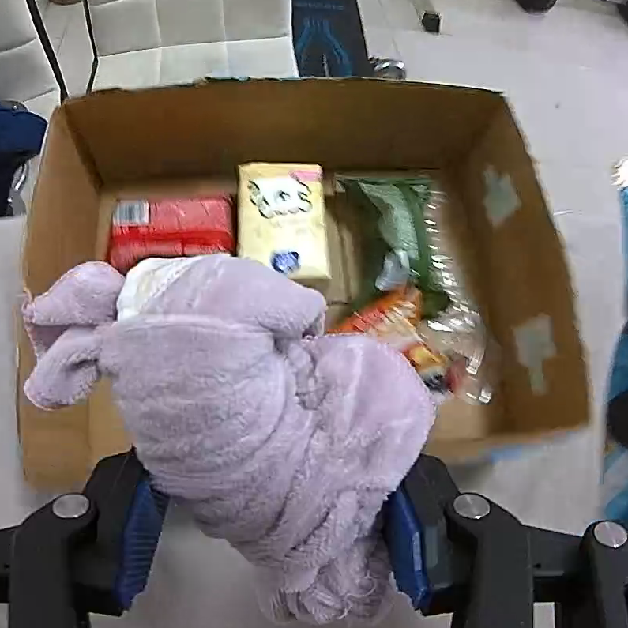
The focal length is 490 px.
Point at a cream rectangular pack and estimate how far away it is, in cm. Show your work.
Pixel: (283, 235)
Edges: (238, 223), (325, 223)
Size in pixels = 325 - 238 = 87 px
Real size ≈ 6.1 cm
Depth = focal length * real size / size in pixels = 490 * 6.1 / 87 = 34.4 cm
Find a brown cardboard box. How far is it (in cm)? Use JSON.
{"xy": [111, 145], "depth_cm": 34.1}
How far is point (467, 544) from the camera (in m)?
0.068
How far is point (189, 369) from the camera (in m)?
0.082
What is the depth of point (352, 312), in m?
0.361
